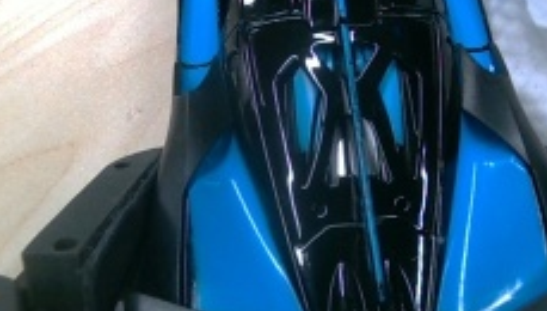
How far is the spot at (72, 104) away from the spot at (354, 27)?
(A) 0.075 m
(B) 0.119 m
A

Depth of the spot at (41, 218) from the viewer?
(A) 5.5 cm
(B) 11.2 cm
B

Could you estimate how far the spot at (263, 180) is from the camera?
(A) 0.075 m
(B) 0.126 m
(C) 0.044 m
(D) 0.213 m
A

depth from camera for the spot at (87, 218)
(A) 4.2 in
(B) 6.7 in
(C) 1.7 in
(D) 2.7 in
D

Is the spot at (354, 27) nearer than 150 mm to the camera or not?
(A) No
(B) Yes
B

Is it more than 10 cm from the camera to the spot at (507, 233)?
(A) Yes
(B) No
B

